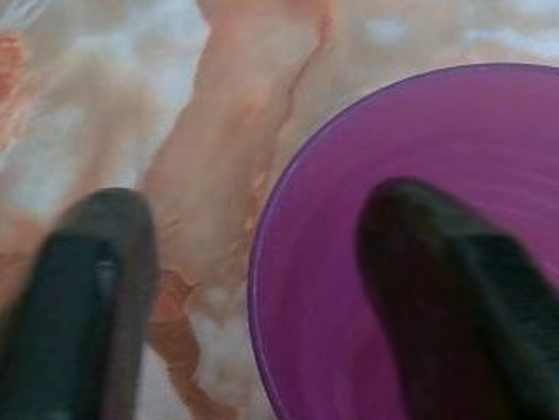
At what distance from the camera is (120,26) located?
0.24m

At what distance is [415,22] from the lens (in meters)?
0.23

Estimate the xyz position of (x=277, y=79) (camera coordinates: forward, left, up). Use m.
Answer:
(0.222, 0.001, 0.043)

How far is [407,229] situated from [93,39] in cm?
18.4

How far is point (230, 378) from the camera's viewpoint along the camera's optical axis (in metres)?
0.18

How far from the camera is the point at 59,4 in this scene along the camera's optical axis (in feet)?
0.82

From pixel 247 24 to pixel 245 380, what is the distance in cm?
12.1

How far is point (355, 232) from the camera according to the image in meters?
0.11

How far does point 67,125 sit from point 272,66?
72 mm

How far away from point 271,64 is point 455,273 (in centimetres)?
16.0

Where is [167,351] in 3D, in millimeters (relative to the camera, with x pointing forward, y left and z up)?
(186, 31, -38)

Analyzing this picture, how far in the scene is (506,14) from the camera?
224 millimetres

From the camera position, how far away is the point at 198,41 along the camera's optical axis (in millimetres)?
234

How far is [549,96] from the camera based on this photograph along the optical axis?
4.62 inches

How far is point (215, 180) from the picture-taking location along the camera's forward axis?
0.21 meters

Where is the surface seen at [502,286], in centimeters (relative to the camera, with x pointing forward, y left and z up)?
(7.2, -2.2, -0.8)

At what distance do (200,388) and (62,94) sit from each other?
0.373 ft
